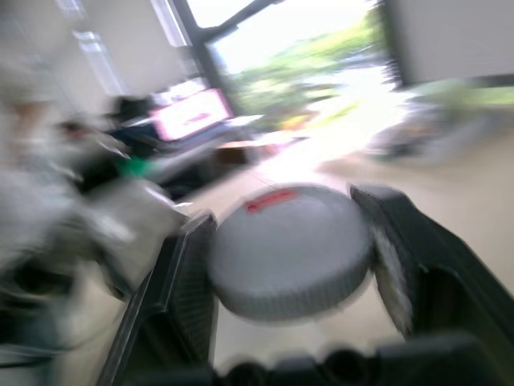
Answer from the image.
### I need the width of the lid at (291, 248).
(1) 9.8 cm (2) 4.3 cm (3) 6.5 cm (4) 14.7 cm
2

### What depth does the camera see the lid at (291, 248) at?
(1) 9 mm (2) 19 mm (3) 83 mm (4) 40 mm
3

